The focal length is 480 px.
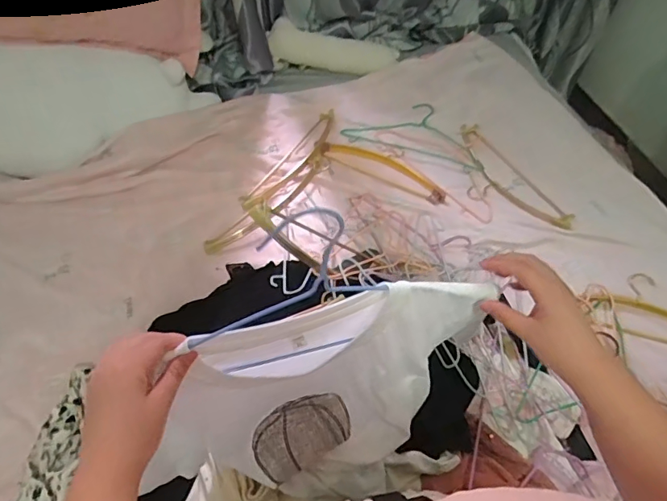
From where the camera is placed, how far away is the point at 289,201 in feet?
3.68

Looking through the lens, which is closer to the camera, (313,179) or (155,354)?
(155,354)

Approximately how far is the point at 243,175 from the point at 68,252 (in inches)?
17.13

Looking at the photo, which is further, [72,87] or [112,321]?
[72,87]

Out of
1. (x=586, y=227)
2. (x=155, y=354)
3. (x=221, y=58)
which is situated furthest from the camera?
(x=221, y=58)

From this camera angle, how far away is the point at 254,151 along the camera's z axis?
1207 millimetres

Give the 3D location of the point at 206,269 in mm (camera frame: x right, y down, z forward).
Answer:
(-273, 41, 1026)

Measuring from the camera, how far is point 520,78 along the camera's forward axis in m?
1.25

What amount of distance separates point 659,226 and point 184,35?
1.19 metres

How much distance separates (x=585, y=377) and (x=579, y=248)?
74.1cm

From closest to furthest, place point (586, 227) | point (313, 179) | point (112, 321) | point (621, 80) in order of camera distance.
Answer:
point (112, 321) < point (586, 227) < point (313, 179) < point (621, 80)

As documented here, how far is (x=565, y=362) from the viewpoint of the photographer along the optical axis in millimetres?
412

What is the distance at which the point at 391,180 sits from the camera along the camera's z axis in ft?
3.81

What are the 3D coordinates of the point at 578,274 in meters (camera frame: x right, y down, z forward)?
(0.542, 0.053, 1.057)

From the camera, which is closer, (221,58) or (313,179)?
(313,179)

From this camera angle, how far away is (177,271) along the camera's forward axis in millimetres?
1021

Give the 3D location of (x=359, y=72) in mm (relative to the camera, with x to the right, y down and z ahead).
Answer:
(74, -503, 1359)

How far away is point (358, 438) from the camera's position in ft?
2.05

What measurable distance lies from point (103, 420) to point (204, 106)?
3.455ft

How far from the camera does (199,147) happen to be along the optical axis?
1.21 m

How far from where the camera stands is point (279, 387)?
1.797 ft

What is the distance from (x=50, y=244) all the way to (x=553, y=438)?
1105 mm

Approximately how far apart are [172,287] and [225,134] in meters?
0.44
